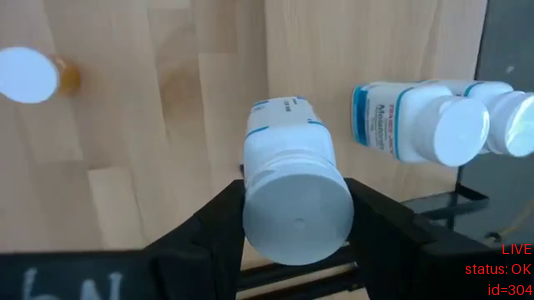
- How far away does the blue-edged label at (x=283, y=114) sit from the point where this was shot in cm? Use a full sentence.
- From the viewpoint of this photo, the blue-edged label at (x=283, y=114) is 12.7 cm away.
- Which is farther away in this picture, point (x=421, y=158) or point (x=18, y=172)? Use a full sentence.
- Of point (x=421, y=158) and point (x=18, y=172), the camera is farther from point (x=18, y=172).
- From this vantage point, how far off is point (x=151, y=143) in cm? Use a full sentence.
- The camera sees point (x=151, y=143) at a depth of 32.3 cm.
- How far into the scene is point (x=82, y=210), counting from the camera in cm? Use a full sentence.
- The distance from the camera to point (x=82, y=210) comes out to 32.0 cm.
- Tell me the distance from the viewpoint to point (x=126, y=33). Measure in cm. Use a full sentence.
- From where the picture was taken, point (x=126, y=33) is about 28.6 cm away.
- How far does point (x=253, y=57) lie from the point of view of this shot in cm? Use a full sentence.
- In camera coordinates, point (x=253, y=57) has a depth of 33.0 cm.
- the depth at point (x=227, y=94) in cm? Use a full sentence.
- Judging by eye, point (x=227, y=94) is 33.3 cm from the camera.
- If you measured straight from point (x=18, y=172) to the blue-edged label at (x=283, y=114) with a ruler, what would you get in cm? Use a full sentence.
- The distance separating point (x=18, y=172) and the blue-edged label at (x=283, y=114) is roughly 32.2 cm.
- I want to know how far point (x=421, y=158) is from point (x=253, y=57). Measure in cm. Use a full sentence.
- Between point (x=421, y=158) and point (x=253, y=57), the distance is 23.2 cm.
